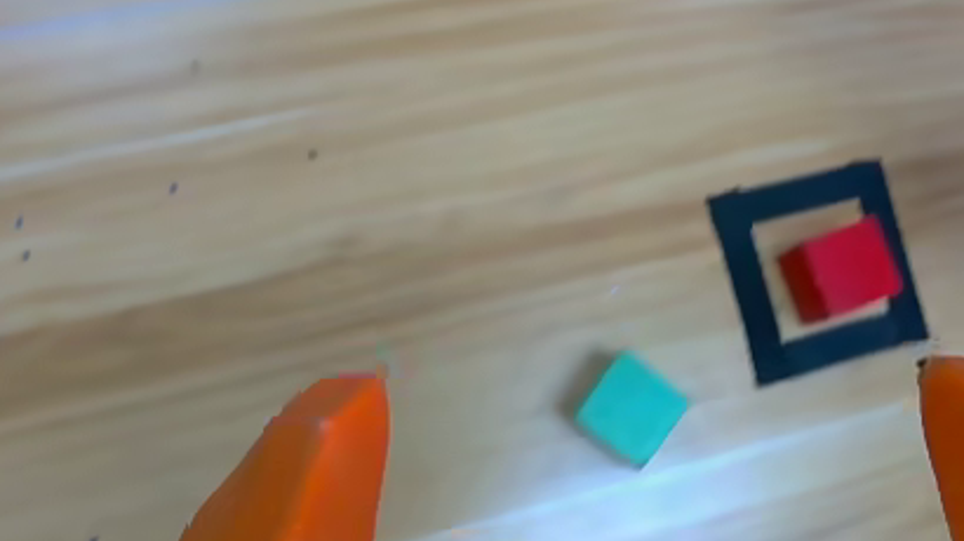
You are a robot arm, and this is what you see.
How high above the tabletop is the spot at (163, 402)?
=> 0.0 inches
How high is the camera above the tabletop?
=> 18.0 inches
